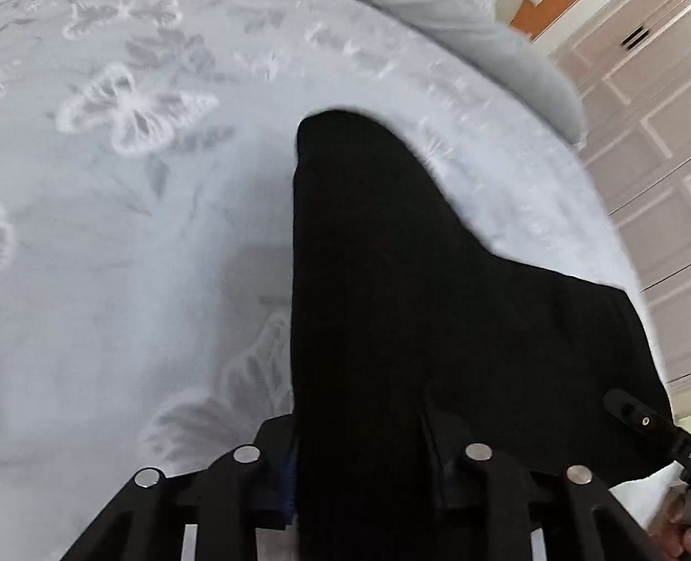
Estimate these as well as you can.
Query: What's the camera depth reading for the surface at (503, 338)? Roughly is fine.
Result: approximately 0.20 m
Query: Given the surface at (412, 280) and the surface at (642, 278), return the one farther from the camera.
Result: the surface at (642, 278)
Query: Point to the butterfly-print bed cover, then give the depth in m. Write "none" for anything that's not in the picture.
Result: (87, 217), 0.14 m
